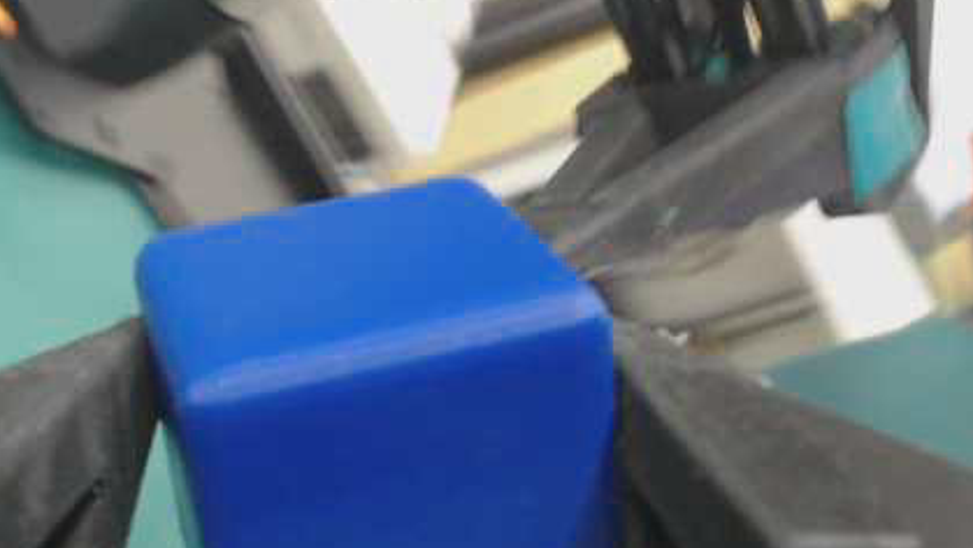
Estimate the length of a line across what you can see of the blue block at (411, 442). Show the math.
Physical size ≈ 3.8 cm
Opposite edges: (181, 489), (614, 402)
Size in the image = √((614 − 181)² + (489 − 402)²) = 442 px
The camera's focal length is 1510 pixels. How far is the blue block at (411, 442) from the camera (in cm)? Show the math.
Distance from the camera = focal length × physical size ÷ size in the image = 1510 × 3.8 ÷ 442 = 13.0 cm
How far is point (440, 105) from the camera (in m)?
1.030
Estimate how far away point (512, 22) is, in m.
1.821
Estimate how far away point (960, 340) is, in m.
0.732
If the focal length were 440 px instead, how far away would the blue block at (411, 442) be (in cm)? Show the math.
Distance from the camera = focal length × physical size ÷ size in the image = 440 × 3.8 ÷ 442 = 3.8 cm
